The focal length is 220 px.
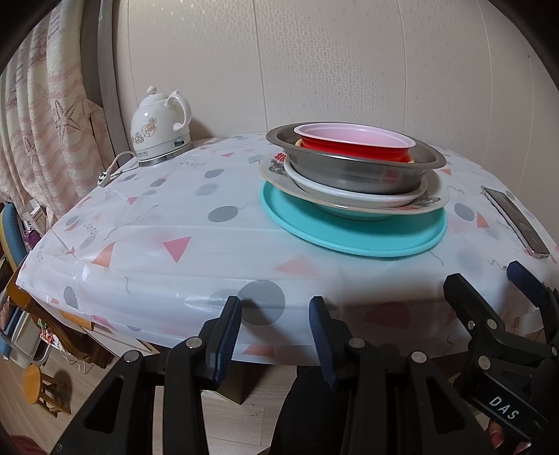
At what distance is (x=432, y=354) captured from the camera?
13.3 cm

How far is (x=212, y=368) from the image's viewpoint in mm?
66

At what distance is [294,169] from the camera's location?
7.35 inches

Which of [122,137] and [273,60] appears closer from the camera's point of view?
[273,60]

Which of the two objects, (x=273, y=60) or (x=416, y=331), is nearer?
(x=416, y=331)

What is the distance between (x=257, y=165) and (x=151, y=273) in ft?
0.735

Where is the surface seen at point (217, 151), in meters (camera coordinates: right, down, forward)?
(-0.119, -0.191, 0.404)

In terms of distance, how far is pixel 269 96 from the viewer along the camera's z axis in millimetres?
462

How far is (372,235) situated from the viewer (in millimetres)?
164

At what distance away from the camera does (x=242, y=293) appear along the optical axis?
134mm

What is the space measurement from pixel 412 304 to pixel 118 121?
2.686 feet

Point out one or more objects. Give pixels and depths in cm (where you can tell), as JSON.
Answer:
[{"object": "white dish", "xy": [353, 199], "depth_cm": 14.6}, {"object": "steel bowl", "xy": [353, 171], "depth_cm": 13.6}, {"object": "patterned tablecloth", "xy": [174, 227], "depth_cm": 19.6}, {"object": "white kettle", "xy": [160, 126], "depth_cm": 37.3}, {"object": "flowered plate", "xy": [433, 203], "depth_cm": 13.7}, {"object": "phone", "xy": [513, 220]}]

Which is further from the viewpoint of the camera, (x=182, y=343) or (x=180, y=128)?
(x=180, y=128)

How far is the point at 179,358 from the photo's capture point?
0.214 ft

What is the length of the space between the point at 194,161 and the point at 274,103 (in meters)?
0.280

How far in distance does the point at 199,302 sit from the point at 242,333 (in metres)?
0.036

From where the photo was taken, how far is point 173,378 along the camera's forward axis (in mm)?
55

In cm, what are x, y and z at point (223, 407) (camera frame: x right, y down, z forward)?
(-19.2, 62.1, 61.5)
